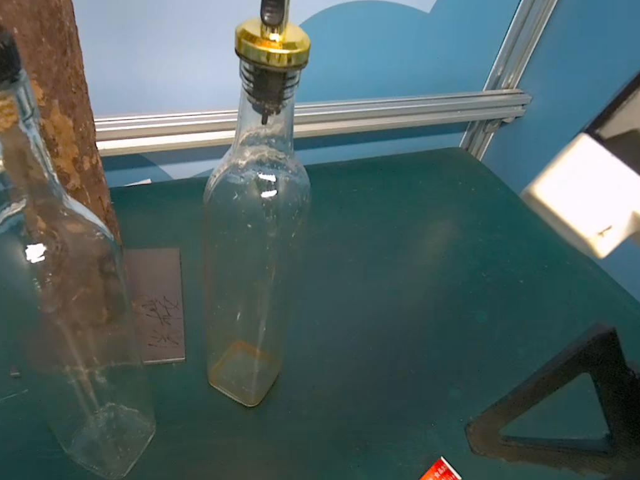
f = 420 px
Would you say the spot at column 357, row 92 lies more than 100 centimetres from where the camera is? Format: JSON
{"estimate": false}
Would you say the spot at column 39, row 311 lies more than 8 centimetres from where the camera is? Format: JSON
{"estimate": true}
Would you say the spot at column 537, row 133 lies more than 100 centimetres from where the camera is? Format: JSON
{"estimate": false}
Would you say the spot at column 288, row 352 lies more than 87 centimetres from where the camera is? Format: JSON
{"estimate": false}
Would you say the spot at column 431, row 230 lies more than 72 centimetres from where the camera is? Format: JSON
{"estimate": false}
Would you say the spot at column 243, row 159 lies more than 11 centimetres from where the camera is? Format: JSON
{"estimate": true}
